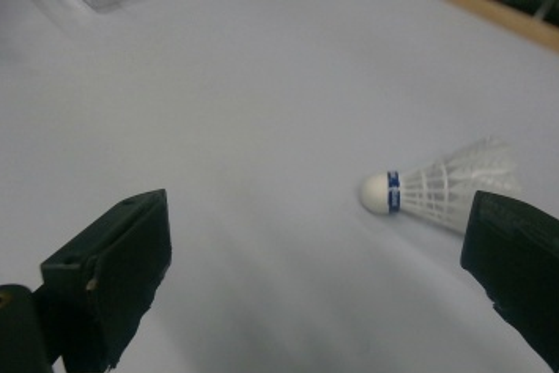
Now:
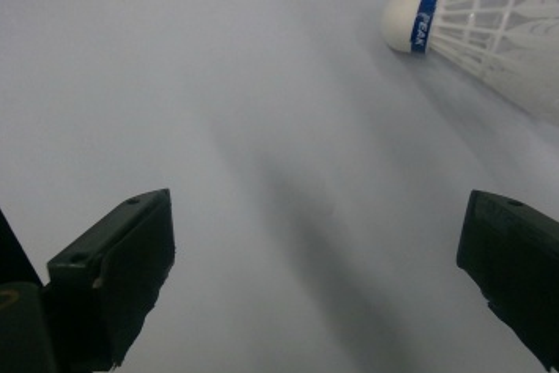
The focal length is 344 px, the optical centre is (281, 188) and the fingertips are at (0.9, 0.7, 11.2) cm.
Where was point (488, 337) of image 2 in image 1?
out of view
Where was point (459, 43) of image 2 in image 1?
[422, 201]
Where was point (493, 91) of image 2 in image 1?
[453, 232]
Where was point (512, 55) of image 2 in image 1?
[459, 202]
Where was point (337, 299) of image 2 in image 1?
out of view
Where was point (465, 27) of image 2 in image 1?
[422, 190]
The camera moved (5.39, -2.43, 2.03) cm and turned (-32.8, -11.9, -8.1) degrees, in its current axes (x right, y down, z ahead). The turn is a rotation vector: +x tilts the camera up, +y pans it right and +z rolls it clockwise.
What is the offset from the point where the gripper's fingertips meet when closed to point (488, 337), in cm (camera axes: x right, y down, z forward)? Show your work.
Match in image 1: out of view, so can't triangulate
Depth ≈ 15.1 cm
Right of the camera = (x − centre x) × depth ÷ focal length = (488 − 281) × 15.1 ÷ 344 = 9.1 cm
Down from the camera = (y − centre y) × depth ÷ focal length = (337 − 188) × 15.1 ÷ 344 = 6.5 cm
From the fingertips = (right, down, depth) − fingertips = (9.1, 6.5, 15.1) − (0.9, 0.7, 11.2) = (8.2, 5.8, 3.9) cm
Between the fingers? no
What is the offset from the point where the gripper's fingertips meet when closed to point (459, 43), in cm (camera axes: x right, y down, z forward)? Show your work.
Match in image 1: (422, 201)
Lens distortion: small
Corrected for the turn = (422, 201) rotated by (32.8, 11.9, 8.1) degrees = (559, 6)
Parallax in x = 559 − 459 = 100 px
Pixels from centre = 559 − 281 = 278 px
Depth = (focal length × move right − pixels from centre × move ahead) ÷ parallax = (344 × 5.39 − 278 × 2.03) ÷ 100 = (1854.16 − 564.34) ÷ 100 = 1289.82 ÷ 100 = 12.9 cm
Right of the camera = (x − centre x) × depth ÷ focal length = (459 − 281) × 12.9 ÷ 344 = 6.7 cm
Down from the camera = (y − centre y) × depth ÷ focal length = (43 − 188) × 12.9 ÷ 344 = -5.4 cm
From the fingertips = (right, down, depth) − fingertips = (6.7, -5.4, 12.9) − (0.9, 0.7, 11.2) = (5.8, -6.1, 1.7) cm
Between the fingers? no
